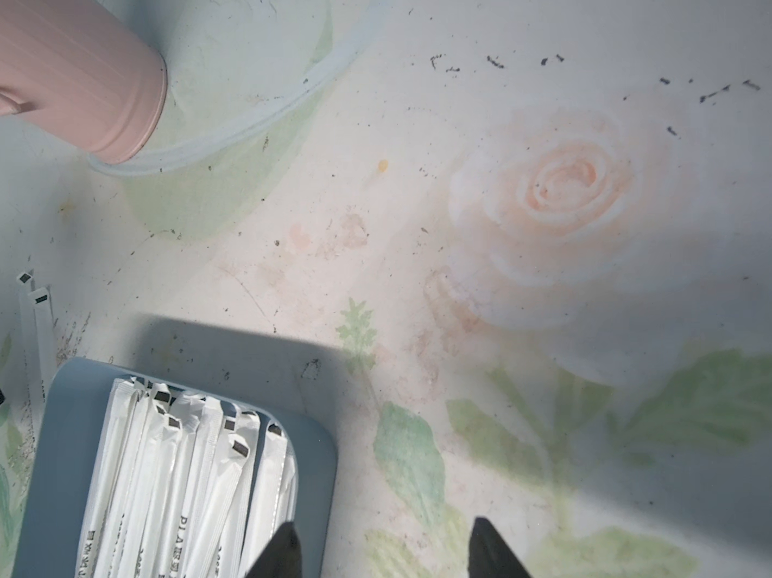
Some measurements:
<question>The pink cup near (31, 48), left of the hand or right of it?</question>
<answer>Left</answer>
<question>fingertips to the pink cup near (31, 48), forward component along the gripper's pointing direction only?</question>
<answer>~0.19 metres</answer>
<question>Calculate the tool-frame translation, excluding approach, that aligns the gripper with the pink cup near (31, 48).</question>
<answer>Left by 0.20 metres / up by 0.13 metres</answer>
